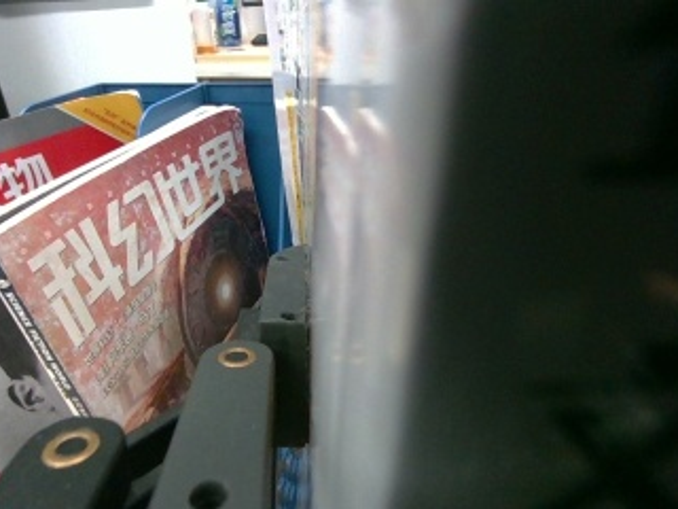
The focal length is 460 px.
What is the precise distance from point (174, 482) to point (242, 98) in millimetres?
288

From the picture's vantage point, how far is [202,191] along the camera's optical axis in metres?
0.27

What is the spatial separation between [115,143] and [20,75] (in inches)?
63.50

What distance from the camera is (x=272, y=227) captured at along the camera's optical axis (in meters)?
0.35

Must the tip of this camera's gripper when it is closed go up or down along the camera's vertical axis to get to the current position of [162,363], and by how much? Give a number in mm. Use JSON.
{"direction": "down", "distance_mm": 50}

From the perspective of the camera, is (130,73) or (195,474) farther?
(130,73)

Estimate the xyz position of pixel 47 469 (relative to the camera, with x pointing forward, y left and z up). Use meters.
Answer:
(0.058, 0.038, -0.028)

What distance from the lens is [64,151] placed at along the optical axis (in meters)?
0.27

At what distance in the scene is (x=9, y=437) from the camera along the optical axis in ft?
0.81

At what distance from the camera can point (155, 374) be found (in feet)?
0.74

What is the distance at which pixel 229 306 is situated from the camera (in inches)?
11.67

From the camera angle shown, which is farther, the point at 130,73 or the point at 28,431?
the point at 130,73

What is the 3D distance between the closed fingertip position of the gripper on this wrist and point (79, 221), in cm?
13.1

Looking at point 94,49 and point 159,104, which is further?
point 94,49

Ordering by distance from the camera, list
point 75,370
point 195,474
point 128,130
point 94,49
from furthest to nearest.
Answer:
point 94,49 → point 128,130 → point 75,370 → point 195,474

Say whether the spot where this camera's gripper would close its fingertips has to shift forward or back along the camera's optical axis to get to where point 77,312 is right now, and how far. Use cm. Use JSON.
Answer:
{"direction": "forward", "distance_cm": 6.6}

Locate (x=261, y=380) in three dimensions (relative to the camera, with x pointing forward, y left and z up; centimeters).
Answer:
(7.6, 1.3, -2.1)

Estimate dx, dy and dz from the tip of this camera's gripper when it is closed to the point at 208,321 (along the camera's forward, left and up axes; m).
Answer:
(0.161, 0.080, -0.034)

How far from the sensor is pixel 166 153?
24.0cm

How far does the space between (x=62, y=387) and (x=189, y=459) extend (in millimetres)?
146

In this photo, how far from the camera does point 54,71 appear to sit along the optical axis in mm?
1487

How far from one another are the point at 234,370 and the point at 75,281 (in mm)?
134

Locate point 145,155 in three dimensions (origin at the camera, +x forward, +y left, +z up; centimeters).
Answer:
(22.4, 9.7, 4.9)

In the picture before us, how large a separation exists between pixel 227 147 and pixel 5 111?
1487mm

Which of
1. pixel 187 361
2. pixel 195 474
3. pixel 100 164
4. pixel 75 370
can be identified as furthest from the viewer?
pixel 187 361

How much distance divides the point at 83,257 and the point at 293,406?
13.8 centimetres

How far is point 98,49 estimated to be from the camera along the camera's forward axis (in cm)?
145.7
